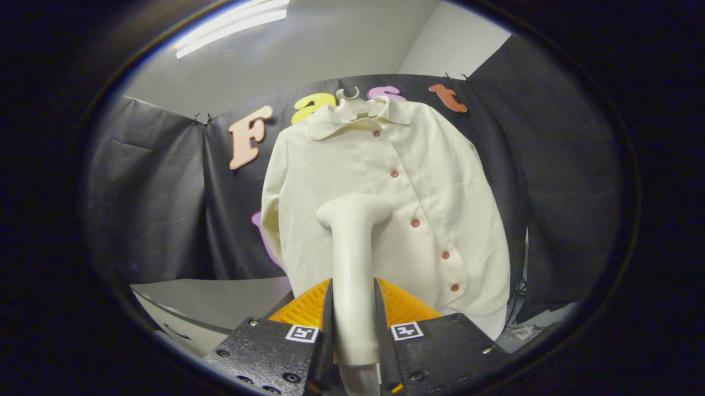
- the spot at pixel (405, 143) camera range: 335 millimeters.
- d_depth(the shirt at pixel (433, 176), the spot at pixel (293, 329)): 252 millimeters.
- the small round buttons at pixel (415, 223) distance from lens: 285 millimeters.
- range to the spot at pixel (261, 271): 646 millimeters.
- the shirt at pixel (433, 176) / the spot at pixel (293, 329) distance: 334 millimeters.
